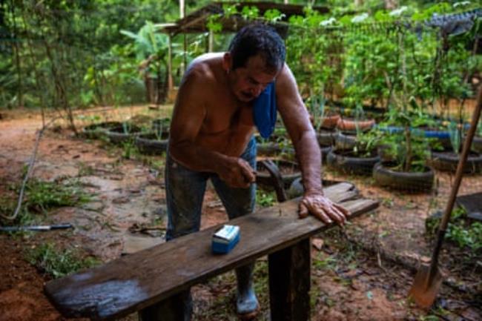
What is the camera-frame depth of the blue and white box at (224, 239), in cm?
149.7
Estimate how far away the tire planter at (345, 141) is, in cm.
578.5
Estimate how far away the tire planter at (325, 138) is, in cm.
627.7
